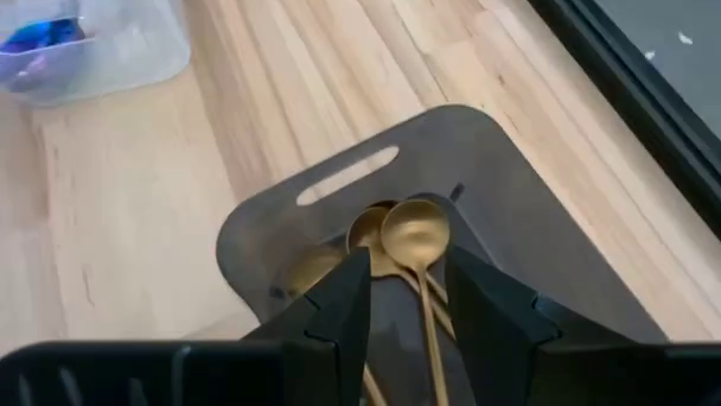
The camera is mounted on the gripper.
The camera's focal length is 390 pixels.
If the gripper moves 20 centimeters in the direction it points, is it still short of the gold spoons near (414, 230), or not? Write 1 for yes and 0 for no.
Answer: 0
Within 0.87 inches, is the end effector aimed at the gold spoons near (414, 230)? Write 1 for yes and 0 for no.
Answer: 0
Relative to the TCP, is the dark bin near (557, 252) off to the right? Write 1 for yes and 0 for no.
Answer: 1
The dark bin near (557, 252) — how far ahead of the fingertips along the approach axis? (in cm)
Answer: The dark bin near (557, 252): 12.6 centimeters.
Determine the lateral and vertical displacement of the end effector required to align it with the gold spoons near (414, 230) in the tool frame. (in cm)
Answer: It's 1.2 centimeters to the right and 4.5 centimeters down.
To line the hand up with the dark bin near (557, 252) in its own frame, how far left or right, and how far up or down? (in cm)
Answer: To line the gripper up with the dark bin near (557, 252) in its own frame, it should move 10.8 centimeters to the right and 6.8 centimeters down.
